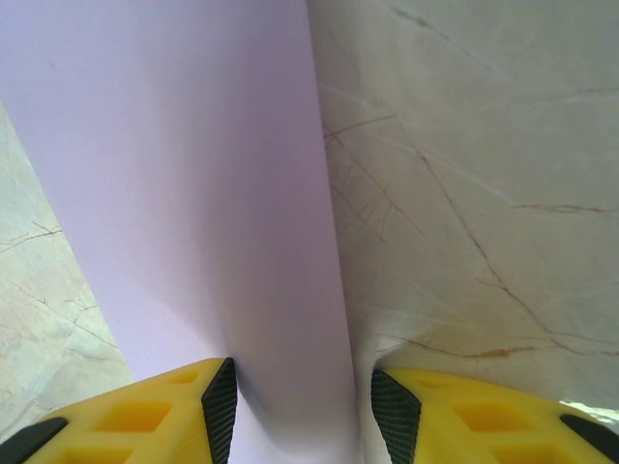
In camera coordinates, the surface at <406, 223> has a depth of 68 mm.
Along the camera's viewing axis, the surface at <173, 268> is 99 mm out.
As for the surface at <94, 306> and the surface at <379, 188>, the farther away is the surface at <94, 306>.
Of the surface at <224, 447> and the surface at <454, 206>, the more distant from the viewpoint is the surface at <224, 447>.
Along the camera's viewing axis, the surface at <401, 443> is 79 mm out.
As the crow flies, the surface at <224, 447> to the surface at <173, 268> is 44 mm.
